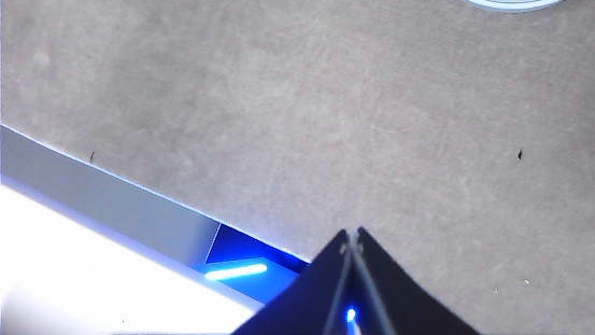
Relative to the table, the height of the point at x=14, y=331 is 0.0 cm.
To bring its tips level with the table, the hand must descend 22.3 cm.
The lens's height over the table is 35.5 cm.
